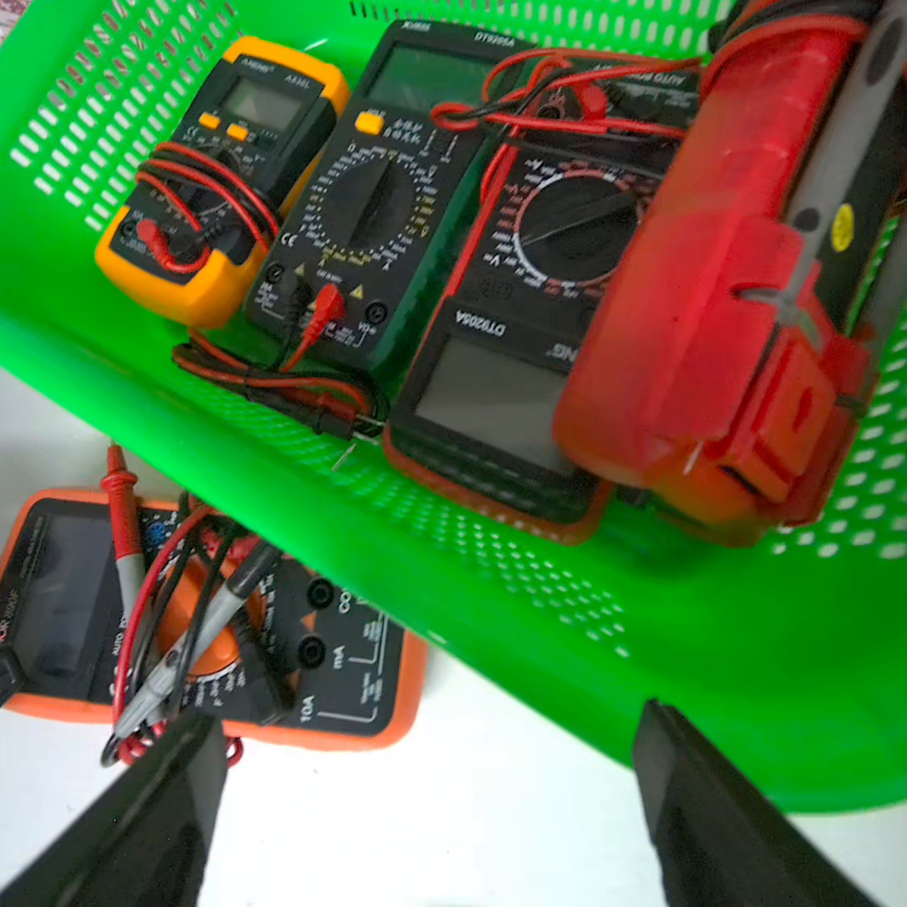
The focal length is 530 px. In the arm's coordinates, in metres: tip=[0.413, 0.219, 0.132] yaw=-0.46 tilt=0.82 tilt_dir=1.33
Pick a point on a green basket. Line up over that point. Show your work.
Green basket: pixel (867, 649)
Going straight down, the gripper lands at: (497, 677)
Error right in the picture ≈ 0.086 m
Error up in the picture ≈ 0.013 m
Picture right, in the arm's axes = (cos(yaw), sin(yaw)) = (cos(-0.46), sin(-0.46)) = (0.896, -0.444)
Picture up, in the arm's axes = (-sin(yaw), cos(yaw)) = (0.444, 0.896)
Move = error right * picture right + error up * picture up = 0.086 * (0.896, -0.444) + 0.013 * (0.444, 0.896) = (0.083, -0.027) m
Target = tip + move = (0.413, 0.219) + (0.083, -0.027) = (0.496, 0.192) m
Length of the move = sqrt(0.083^2 + (-0.027)^2) = 0.087 m
Lined up already (within 0.02 m)? 0.087 >= 0.02, so no
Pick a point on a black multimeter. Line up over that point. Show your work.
Black multimeter: pixel (372, 222)
Going straight down, the gripper lands at: (497, 677)
Error right in the picture ≈ -0.045 m
Error up in the picture ≈ 0.175 m
Picture right, in the arm's axes = (cos(yaw), sin(yaw)) = (cos(-0.46), sin(-0.46)) = (0.896, -0.444)
Picture up, in the arm's axes = (-sin(yaw), cos(yaw)) = (0.444, 0.896)
Move = error right * picture right + error up * picture up = -0.045 * (0.896, -0.444) + 0.175 * (0.444, 0.896) = (0.037, 0.177) m
Target = tip + move = (0.413, 0.219) + (0.037, 0.177) = (0.450, 0.396) m
Length of the move = sqrt(0.037^2 + 0.177^2) = 0.181 m
Lined up already (within 0.02 m)? 0.181 >= 0.02, so no
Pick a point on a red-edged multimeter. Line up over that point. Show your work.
Red-edged multimeter: pixel (352, 662)
Going straight down, the gripper lands at: (497, 677)
Error right in the picture ≈ -0.046 m
Error up in the picture ≈ 0.005 m
Picture right, in the arm's axes = (cos(yaw), sin(yaw)) = (cos(-0.46), sin(-0.46)) = (0.896, -0.444)
Picture up, in the arm's axes = (-sin(yaw), cos(yaw)) = (0.444, 0.896)
Move = error right * picture right + error up * picture up = -0.046 * (0.896, -0.444) + 0.005 * (0.444, 0.896) = (-0.039, 0.025) m
Target = tip + move = (0.413, 0.219) + (-0.039, 0.025) = (0.374, 0.244) m
Length of the move = sqrt((-0.039)^2 + 0.025^2) = 0.046 m
Lined up already (within 0.02 m)? 0.046 >= 0.02, so no
